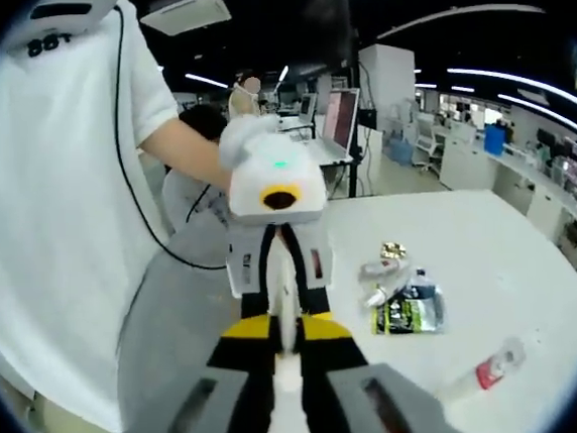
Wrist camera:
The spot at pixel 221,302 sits 0.34 metres from the camera.
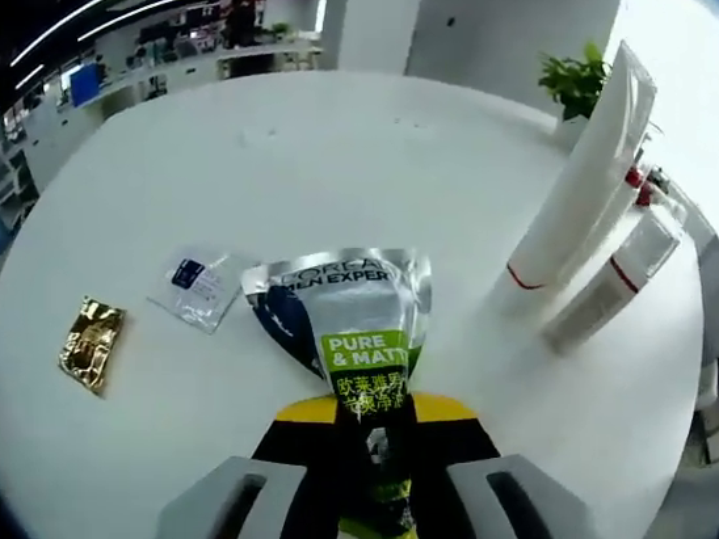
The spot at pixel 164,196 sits 0.22 metres from the camera.
